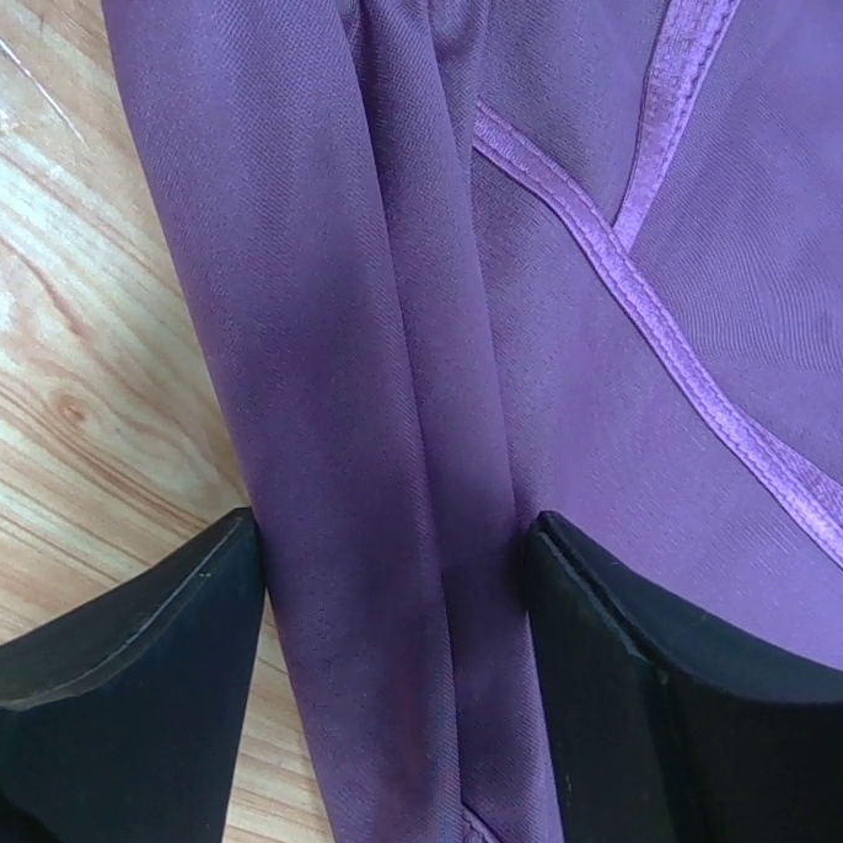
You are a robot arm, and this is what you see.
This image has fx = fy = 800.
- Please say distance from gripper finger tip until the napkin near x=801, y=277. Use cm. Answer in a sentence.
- The napkin near x=801, y=277 sits 12.4 cm from the gripper's fingertips.
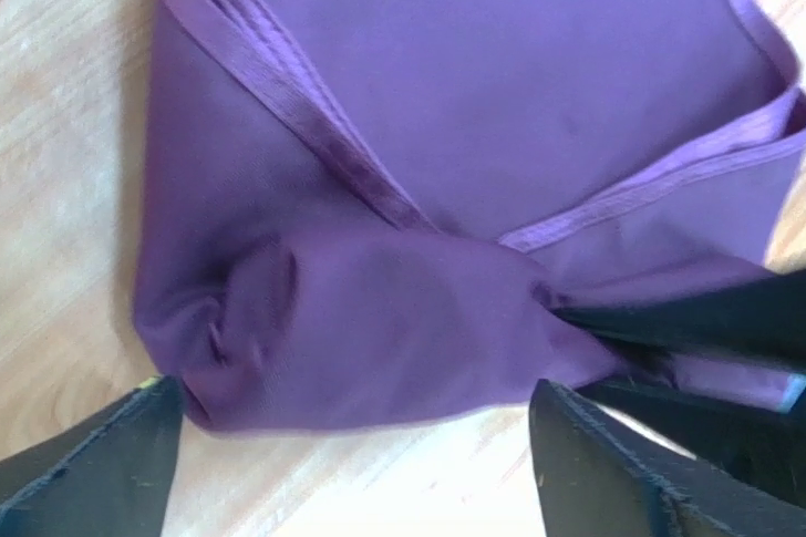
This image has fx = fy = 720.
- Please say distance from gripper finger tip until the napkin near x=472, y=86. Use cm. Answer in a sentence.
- The napkin near x=472, y=86 sits 11.5 cm from the gripper's fingertips.
